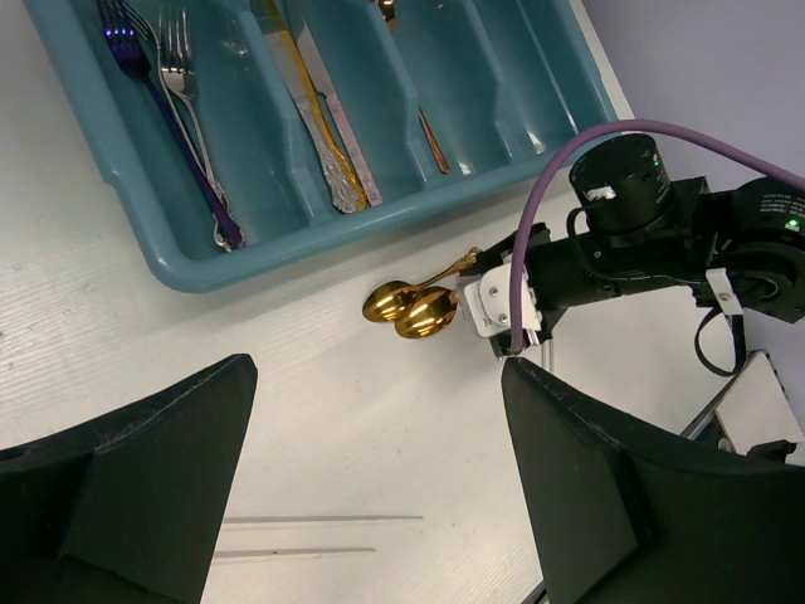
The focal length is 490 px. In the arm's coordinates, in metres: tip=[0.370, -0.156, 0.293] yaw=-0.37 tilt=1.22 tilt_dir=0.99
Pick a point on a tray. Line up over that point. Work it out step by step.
Tray: at (144, 238)
Where the gripper would land: (218, 417)
Error right in the picture ≈ -0.070 m
Error up in the picture ≈ 0.096 m
Picture right, in the arm's axes = (cos(yaw), sin(yaw)) = (cos(-0.37), sin(-0.37)) = (0.932, -0.362)
Picture up, in the arm's axes = (-sin(yaw), cos(yaw)) = (0.362, 0.932)
Move = error right * picture right + error up * picture up = -0.070 * (0.932, -0.362) + 0.096 * (0.362, 0.932) = (-0.030, 0.115) m
Target = tip + move = (0.370, -0.156) + (-0.030, 0.115) = (0.340, -0.041) m
Length of the move = sqrt((-0.030)^2 + 0.115^2) = 0.119 m
Lined up already (within 0.02 m)? 0.119 >= 0.02, so no
